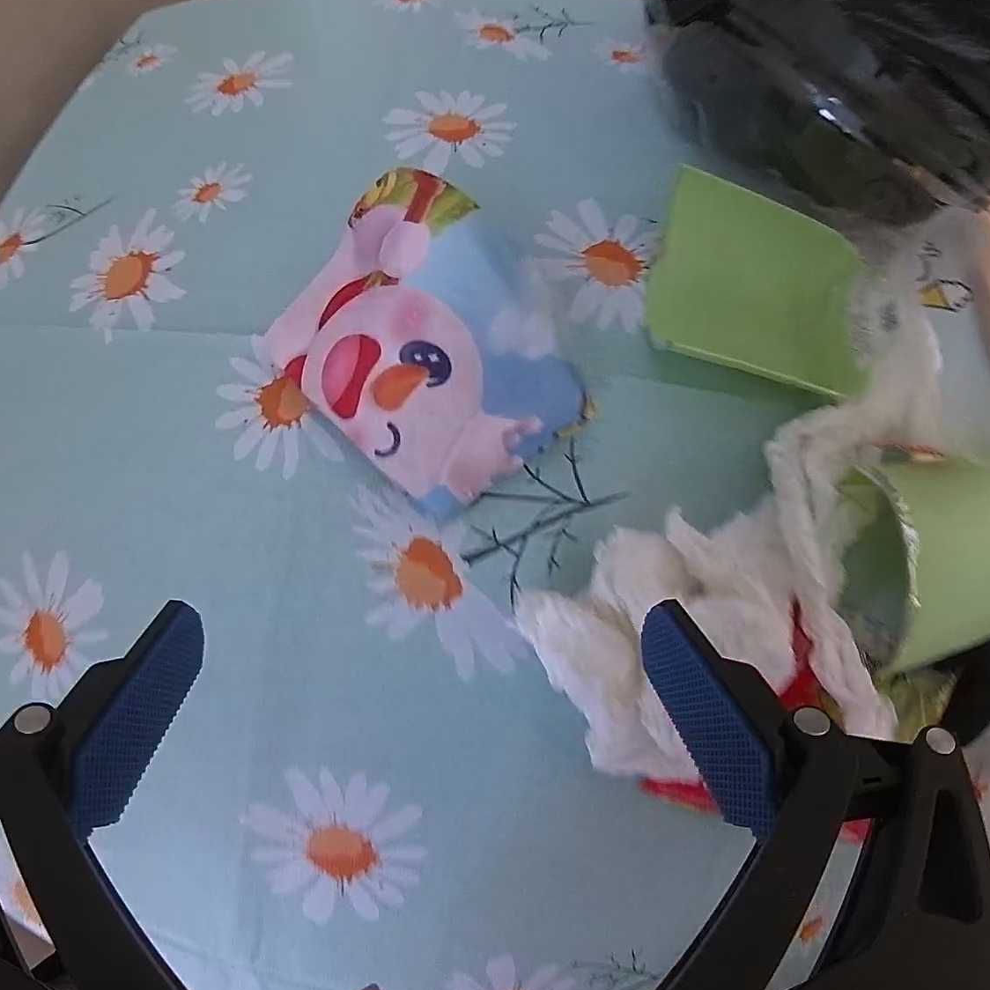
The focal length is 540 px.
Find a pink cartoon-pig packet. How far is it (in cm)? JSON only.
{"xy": [411, 373], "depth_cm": 15.3}
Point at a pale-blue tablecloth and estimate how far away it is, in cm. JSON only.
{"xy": [210, 498], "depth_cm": 17.5}
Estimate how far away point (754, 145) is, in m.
0.174
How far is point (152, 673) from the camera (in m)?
0.084
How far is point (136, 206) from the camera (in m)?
0.216
